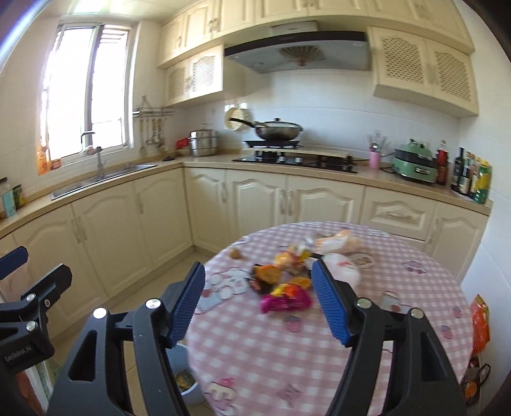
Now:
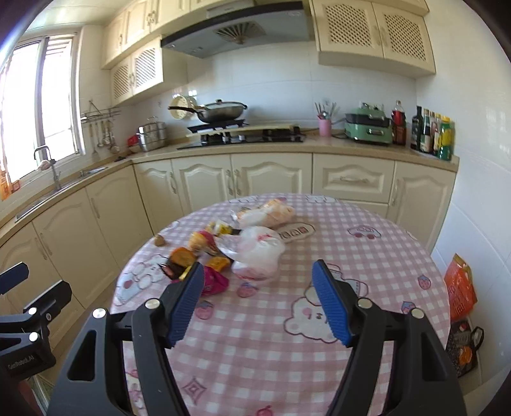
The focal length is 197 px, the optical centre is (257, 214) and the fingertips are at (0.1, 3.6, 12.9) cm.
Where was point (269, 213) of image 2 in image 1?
[345, 243]
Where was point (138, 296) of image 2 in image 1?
[219, 306]
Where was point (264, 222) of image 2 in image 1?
[340, 250]
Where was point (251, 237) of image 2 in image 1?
[334, 263]
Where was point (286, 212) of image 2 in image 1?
[355, 242]
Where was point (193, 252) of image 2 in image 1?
[281, 270]
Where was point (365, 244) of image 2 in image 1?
[415, 277]
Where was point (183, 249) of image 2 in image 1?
[271, 266]
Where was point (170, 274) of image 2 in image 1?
[258, 289]
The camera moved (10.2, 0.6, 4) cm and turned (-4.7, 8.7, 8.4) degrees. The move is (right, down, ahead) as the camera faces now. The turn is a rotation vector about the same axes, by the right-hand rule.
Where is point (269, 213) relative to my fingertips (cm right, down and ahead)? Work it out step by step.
Same point in image 1: (345, 243)
Lens distortion: too large to triangulate
Estimated depth ≈ 34.7 cm
Right of the camera = (x - centre x) × depth / focal length = (269 - 257) × 34.7 / 197 = 2.1 cm
Down from the camera = (y - centre y) × depth / focal length = (213 - 214) × 34.7 / 197 = -0.2 cm
From the fingertips = (right, down, depth) - fingertips = (2.1, -0.2, 34.7) - (0.1, 3.6, 12.9) = (2.0, -3.8, 21.8) cm
Would the fingertips close on that exact spot? no
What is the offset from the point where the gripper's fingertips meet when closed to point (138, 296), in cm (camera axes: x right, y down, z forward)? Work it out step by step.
Same point in image 1: (219, 306)
Lens distortion: too large to triangulate
Estimated depth ≈ 24.1 cm
Right of the camera ≈ -18.2 cm
Down from the camera ≈ 12.4 cm
From the fingertips = (right, down, depth) - fingertips = (-18.2, 12.4, 24.1) - (0.1, 3.6, 12.9) = (-18.3, 8.8, 11.2) cm
Would the fingertips close on that exact spot? no
